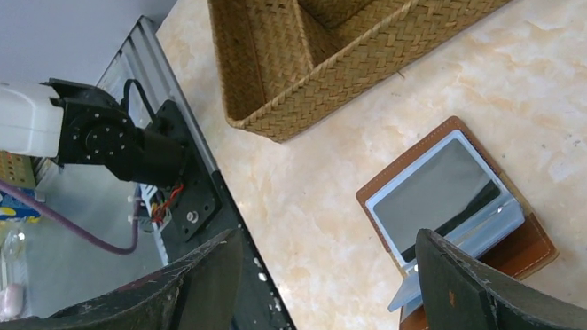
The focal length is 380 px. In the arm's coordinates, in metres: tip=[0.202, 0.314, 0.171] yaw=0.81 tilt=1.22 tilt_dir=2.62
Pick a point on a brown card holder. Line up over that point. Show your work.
Brown card holder: pixel (525, 252)
Where the gripper would land: (451, 263)
Gap right in the image ≈ 0.052 m
Gap up in the image ≈ 0.004 m
Image right, in the arm's axes = (cos(yaw), sin(yaw)) = (cos(0.81), sin(0.81)) = (0.689, 0.724)
Image up, in the arm's axes = (-sin(yaw), cos(yaw)) = (-0.724, 0.689)
Move = gap right * image right + gap up * image up = 0.052 * (0.689, 0.724) + 0.004 * (-0.724, 0.689) = (0.033, 0.040) m
Target = tip + move = (0.202, 0.314) + (0.033, 0.040) = (0.235, 0.354) m
Length of the move = sqrt(0.033^2 + 0.040^2) = 0.052 m
Already lined up (within 0.02 m)? 0.052 >= 0.02, so no
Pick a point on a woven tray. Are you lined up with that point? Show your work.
Woven tray: pixel (395, 30)
Where the gripper would land: (451, 263)
Gap right in the image ≈ -0.010 m
Gap up in the image ≈ 0.166 m
Image right, in the arm's axes = (cos(yaw), sin(yaw)) = (cos(0.81), sin(0.81)) = (0.689, 0.724)
Image up, in the arm's axes = (-sin(yaw), cos(yaw)) = (-0.724, 0.689)
Move = gap right * image right + gap up * image up = -0.010 * (0.689, 0.724) + 0.166 * (-0.724, 0.689) = (-0.127, 0.107) m
Target = tip + move = (0.202, 0.314) + (-0.127, 0.107) = (0.075, 0.421) m
Length of the move = sqrt((-0.127)^2 + 0.107^2) = 0.166 m
Lined up (within 0.02 m)? 0.166 >= 0.02, so no
